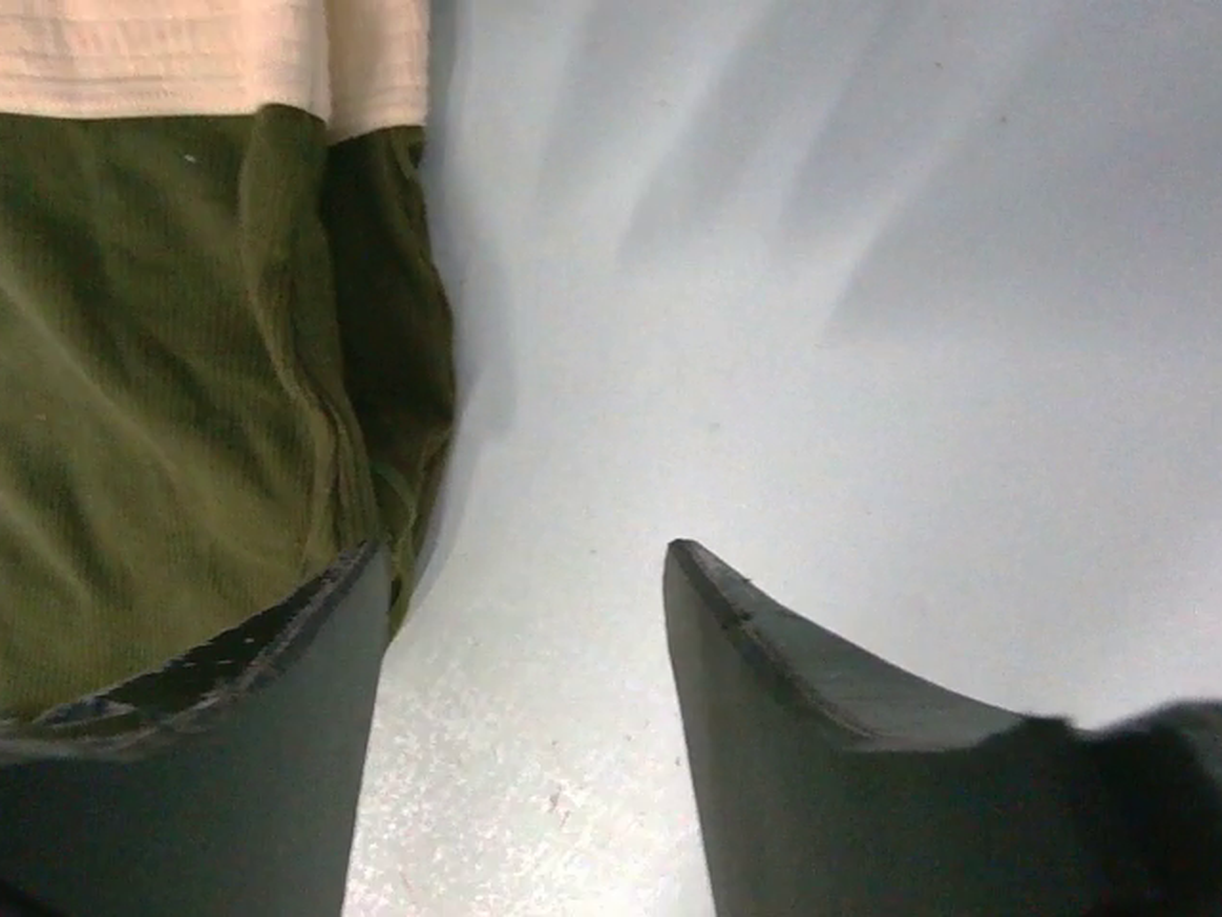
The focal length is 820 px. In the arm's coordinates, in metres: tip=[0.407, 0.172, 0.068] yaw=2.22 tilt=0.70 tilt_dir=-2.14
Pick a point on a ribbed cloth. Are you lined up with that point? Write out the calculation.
Ribbed cloth: at (58, 58)
Spot straight below the gripper: (590, 483)
Error right in the image ≈ -0.108 m
Error up in the image ≈ 0.094 m
Image right, in the arm's axes = (cos(yaw), sin(yaw)) = (cos(2.22), sin(2.22)) = (-0.605, 0.797)
Image up, in the arm's axes = (-sin(yaw), cos(yaw)) = (-0.797, -0.605)
Move = error right * image right + error up * image up = -0.108 * (-0.605, 0.797) + 0.094 * (-0.797, -0.605) = (-0.010, -0.143) m
New position = tip + move = (0.407, 0.172) + (-0.010, -0.143) = (0.397, 0.029) m
Length of the move = sqrt((-0.010)^2 + (-0.143)^2) = 0.143 m
Lined up (within 0.02 m)? 0.143 >= 0.02, so no
